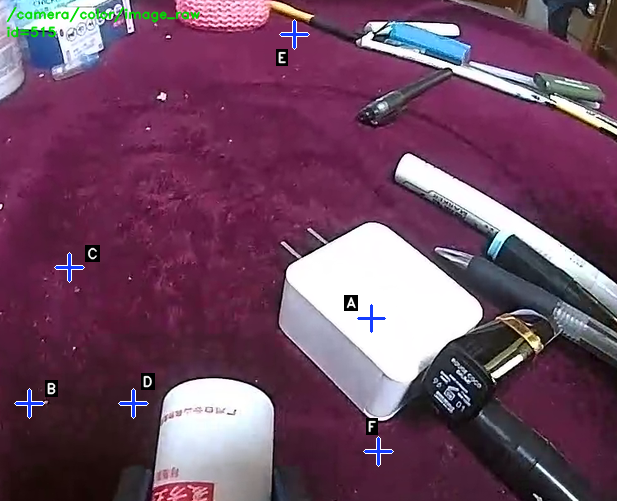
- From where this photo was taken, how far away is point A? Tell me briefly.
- It's roughly 137 millimetres from the lens.
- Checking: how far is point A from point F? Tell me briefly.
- I'd say 37 millimetres.
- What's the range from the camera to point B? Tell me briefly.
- Estimated at 123 millimetres.
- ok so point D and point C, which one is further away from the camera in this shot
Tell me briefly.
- It would be point C.
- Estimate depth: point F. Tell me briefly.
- 132 millimetres, roughly.
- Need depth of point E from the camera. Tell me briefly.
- Estimated at 390 millimetres.
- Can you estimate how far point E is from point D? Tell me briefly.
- 343 millimetres or so.
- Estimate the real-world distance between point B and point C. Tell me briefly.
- approx 57 millimetres
